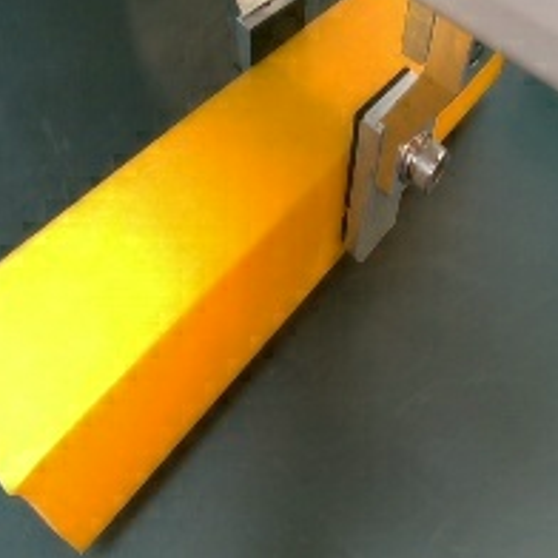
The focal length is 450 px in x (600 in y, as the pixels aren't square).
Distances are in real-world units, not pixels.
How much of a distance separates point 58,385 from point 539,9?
8.7 centimetres

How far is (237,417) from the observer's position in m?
0.14

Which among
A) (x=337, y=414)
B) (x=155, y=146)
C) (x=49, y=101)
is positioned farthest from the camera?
(x=49, y=101)

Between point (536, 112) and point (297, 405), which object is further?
point (536, 112)

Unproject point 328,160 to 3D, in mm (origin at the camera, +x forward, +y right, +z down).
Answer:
(111, 12, -22)

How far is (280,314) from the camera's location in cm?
12.6

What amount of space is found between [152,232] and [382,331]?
3.21 inches

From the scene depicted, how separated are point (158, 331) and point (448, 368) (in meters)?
0.10

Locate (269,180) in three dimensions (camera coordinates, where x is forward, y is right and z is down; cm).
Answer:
(10.8, -0.2, -1.8)

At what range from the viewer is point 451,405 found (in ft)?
0.44

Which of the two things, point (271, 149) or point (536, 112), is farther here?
point (536, 112)

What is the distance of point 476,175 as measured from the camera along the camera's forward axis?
18.0 centimetres

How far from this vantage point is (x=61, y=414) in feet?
0.27

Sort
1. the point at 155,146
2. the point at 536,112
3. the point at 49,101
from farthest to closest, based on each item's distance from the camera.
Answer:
1. the point at 536,112
2. the point at 49,101
3. the point at 155,146

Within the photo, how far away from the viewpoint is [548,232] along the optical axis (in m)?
0.17

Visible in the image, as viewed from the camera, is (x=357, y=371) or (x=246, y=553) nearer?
(x=246, y=553)

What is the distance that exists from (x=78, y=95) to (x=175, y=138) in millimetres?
72

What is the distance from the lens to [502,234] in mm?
166

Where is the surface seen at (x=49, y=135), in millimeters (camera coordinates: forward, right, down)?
(158, -81, -38)

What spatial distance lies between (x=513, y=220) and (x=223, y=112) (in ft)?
0.39

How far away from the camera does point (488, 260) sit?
0.16 metres

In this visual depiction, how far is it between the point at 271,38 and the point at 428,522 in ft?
0.37

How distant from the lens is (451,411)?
0.441 feet
